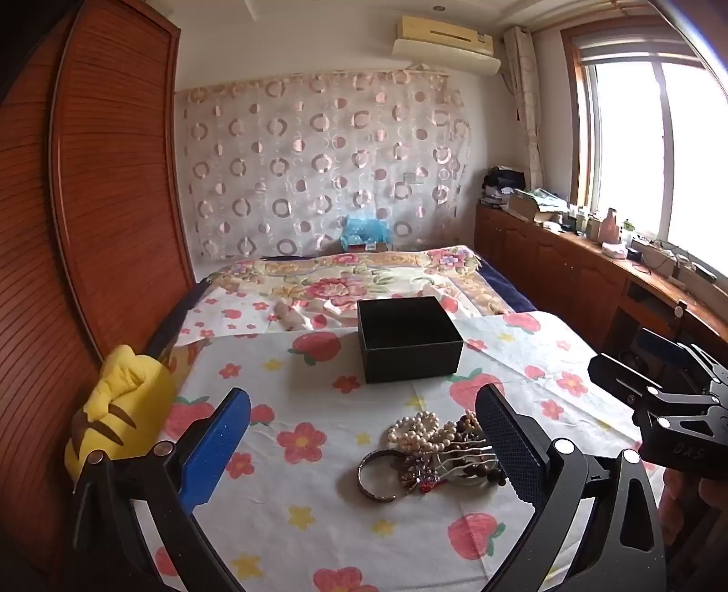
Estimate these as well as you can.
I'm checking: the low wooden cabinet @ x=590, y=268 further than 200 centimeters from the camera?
No
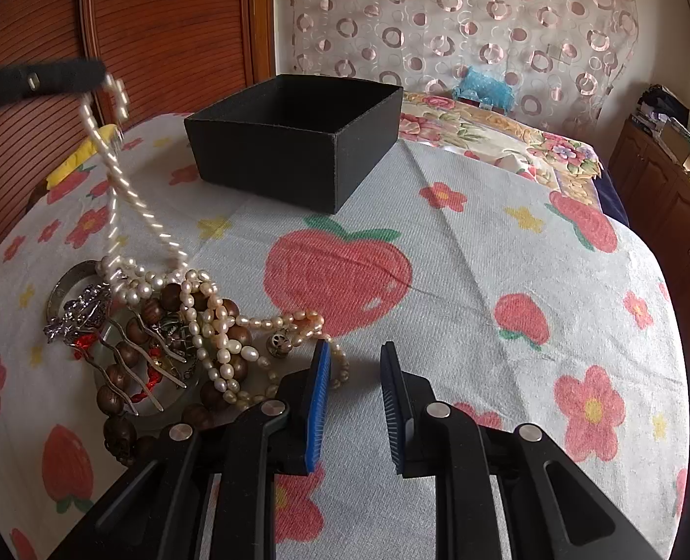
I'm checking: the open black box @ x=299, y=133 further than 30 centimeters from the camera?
No
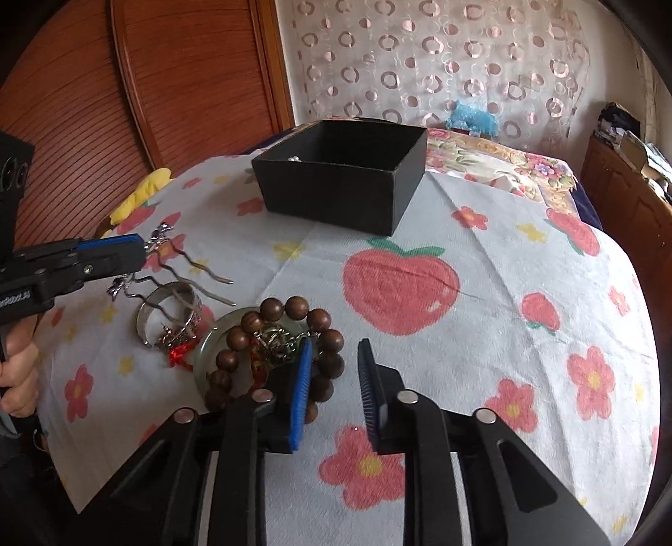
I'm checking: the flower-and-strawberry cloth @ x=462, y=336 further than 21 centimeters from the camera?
No
